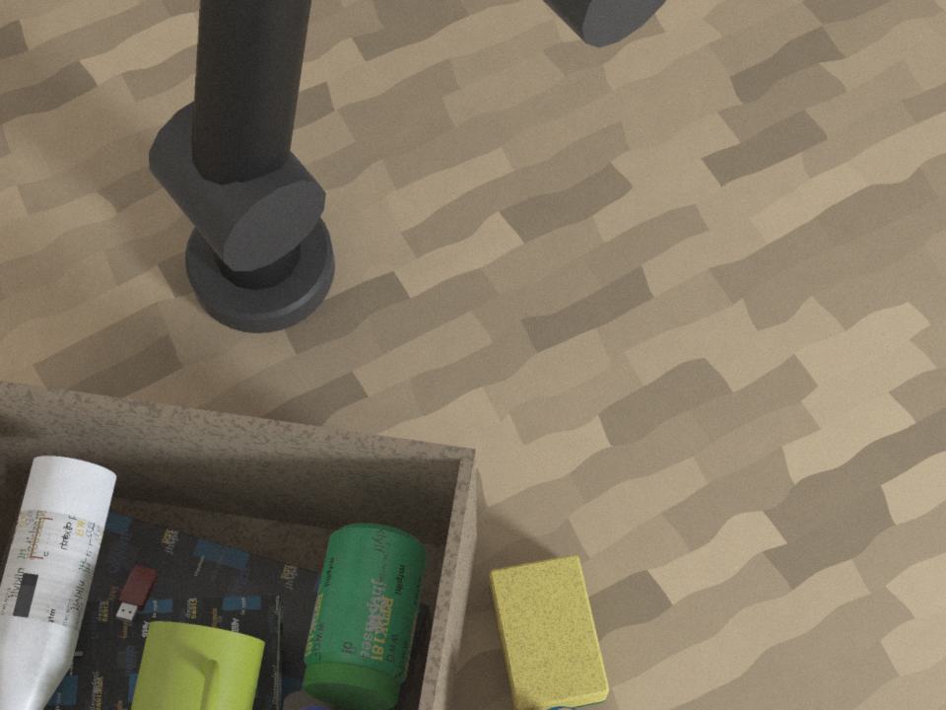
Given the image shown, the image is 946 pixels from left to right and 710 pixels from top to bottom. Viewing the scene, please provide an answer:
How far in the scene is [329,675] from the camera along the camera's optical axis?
38.60 inches

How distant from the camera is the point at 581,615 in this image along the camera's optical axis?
1.15 meters

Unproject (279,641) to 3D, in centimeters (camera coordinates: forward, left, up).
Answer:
(106.6, 14.3, -21.2)

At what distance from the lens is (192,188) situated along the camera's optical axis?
1.14 metres

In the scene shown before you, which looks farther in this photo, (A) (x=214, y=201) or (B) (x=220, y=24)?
(A) (x=214, y=201)

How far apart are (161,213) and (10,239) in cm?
14.0

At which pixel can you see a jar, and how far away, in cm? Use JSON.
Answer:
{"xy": [365, 616], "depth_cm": 99.5}

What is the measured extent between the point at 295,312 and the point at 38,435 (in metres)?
0.26

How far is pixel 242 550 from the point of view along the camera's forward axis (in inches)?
47.67

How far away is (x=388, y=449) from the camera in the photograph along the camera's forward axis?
101.7 centimetres

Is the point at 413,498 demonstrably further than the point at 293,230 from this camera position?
No

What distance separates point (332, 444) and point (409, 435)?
235mm

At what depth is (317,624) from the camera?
1.01 m

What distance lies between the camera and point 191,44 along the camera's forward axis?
56.26 inches

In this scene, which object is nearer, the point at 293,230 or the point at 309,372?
the point at 293,230

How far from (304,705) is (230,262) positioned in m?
0.36

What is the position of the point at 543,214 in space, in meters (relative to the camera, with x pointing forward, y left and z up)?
(1.347, -0.066, 0.131)

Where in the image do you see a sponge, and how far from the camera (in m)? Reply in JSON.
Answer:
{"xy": [548, 635], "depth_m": 1.142}

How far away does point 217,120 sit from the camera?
1.07 meters
